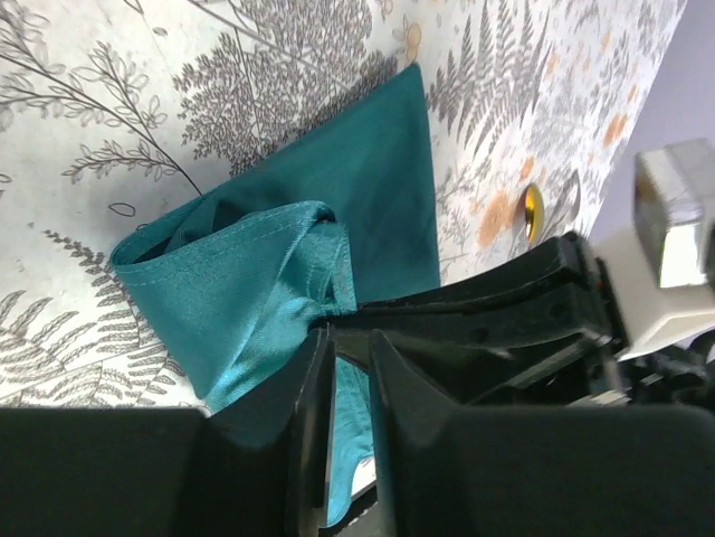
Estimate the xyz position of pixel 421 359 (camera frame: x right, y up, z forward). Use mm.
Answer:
(30, -42, 221)

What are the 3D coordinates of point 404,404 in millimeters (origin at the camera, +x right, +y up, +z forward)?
(8, -24, 84)

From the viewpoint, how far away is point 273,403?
8.5 cm

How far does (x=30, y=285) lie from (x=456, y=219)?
0.847 feet

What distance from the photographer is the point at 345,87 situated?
20.3cm

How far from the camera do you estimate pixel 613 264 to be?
7.92 inches

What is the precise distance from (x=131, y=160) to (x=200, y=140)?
0.081ft

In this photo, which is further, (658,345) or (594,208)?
(594,208)

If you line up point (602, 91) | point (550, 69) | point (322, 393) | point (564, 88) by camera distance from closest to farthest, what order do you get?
1. point (322, 393)
2. point (550, 69)
3. point (564, 88)
4. point (602, 91)

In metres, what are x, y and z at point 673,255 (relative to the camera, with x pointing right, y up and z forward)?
(0.108, 0.004, 0.164)

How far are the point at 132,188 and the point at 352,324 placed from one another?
0.11 m

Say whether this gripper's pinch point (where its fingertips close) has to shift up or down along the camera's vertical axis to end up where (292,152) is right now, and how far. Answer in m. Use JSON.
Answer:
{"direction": "up", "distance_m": 0.066}

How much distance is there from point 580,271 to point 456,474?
18.3cm

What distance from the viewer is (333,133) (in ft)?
0.66

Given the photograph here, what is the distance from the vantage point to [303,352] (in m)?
0.12

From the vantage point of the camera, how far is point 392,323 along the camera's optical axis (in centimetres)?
21.8

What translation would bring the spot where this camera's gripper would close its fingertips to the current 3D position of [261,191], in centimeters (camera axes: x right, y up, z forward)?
(-3.3, 4.9, 3.3)

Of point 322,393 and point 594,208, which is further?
point 594,208

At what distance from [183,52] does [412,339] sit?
0.14m

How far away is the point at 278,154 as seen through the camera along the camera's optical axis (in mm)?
187

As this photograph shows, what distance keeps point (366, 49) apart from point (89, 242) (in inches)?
5.28

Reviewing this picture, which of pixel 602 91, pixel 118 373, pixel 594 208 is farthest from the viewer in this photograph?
pixel 594 208

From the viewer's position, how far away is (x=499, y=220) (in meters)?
0.40

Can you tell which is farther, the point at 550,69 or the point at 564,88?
the point at 564,88

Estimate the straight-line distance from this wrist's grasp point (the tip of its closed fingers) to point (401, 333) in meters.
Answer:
0.07

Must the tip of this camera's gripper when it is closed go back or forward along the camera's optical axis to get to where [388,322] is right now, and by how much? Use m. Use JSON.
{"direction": "forward", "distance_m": 0.070}

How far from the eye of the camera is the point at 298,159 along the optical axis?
0.19 m
